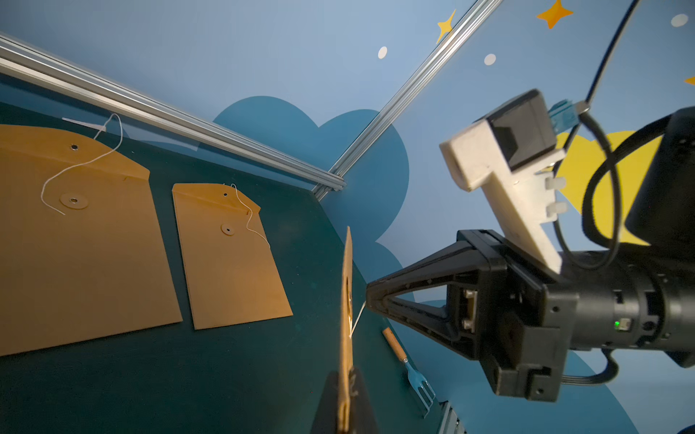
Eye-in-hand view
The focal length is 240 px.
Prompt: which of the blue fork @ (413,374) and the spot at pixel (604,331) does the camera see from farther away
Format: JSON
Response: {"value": "blue fork @ (413,374)"}

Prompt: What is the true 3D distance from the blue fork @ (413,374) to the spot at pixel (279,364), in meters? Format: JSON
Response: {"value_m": 0.360}

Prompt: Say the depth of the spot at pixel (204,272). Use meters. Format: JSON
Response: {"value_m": 0.360}

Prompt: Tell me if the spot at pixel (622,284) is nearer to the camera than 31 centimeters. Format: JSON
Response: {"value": true}

